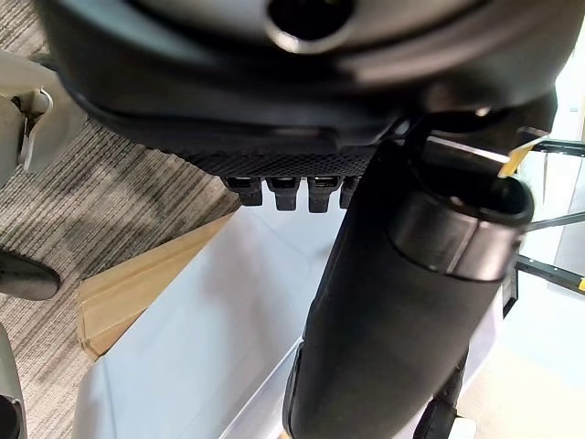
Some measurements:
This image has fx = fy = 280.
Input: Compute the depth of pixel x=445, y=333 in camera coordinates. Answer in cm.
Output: 6.2 cm.
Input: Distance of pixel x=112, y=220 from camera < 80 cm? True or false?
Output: True.
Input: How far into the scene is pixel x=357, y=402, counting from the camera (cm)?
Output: 7.6 cm.
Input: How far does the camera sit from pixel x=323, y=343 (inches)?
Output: 2.9 in.
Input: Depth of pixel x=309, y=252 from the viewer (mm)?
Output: 262 mm.
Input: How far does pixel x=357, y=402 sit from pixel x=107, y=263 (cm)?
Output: 58.7 cm.
